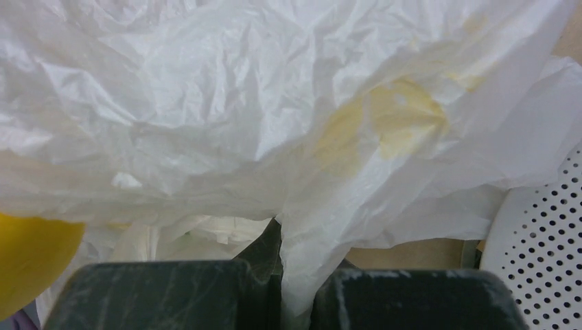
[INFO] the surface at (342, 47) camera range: 8 cm
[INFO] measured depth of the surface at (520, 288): 13 cm
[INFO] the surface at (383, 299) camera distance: 3 cm
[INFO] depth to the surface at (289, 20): 8 cm
